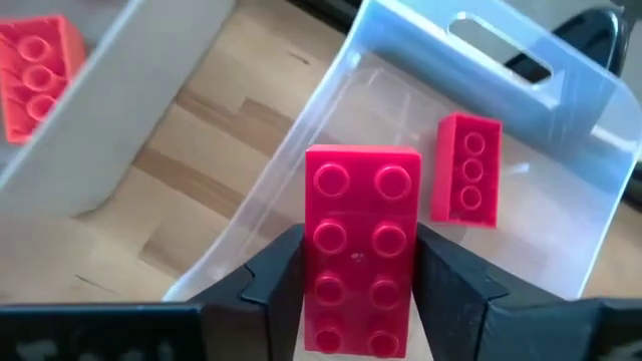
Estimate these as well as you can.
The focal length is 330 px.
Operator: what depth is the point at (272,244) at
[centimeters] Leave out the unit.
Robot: 8.7
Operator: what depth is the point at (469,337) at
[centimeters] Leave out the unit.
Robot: 6.6
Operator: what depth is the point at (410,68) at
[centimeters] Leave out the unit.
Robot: 21.3
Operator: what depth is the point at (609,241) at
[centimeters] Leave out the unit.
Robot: 22.6
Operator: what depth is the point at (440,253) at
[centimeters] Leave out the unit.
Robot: 8.1
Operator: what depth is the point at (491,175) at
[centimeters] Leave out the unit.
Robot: 19.3
